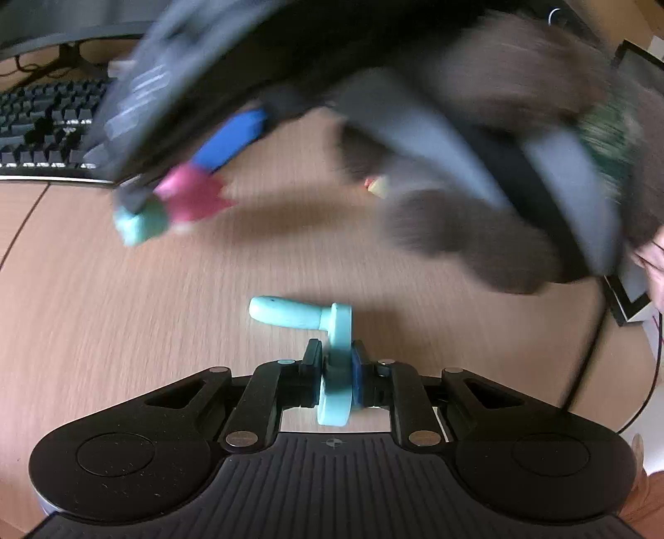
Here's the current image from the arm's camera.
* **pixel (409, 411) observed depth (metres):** 0.071
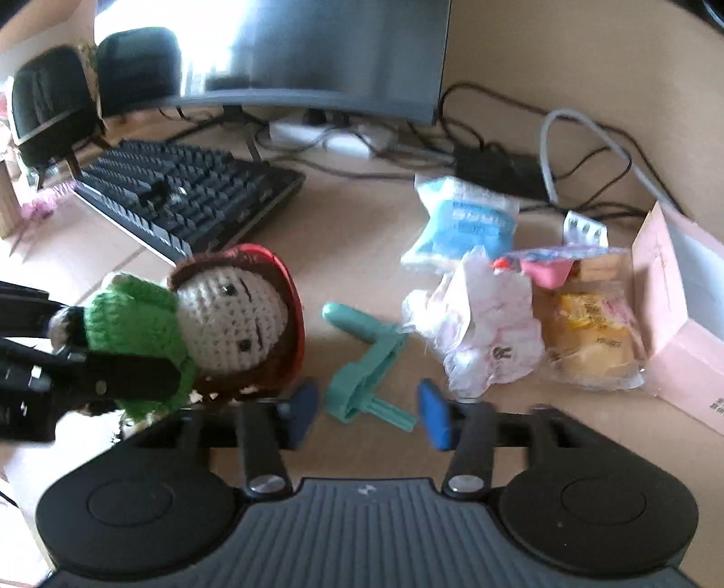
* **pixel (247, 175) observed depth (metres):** 0.274
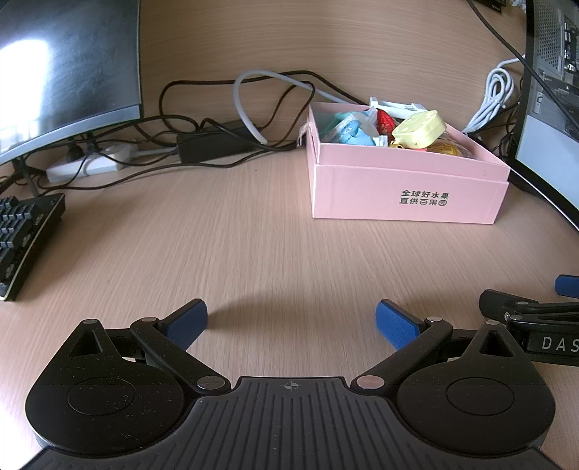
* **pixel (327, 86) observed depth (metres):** 0.344
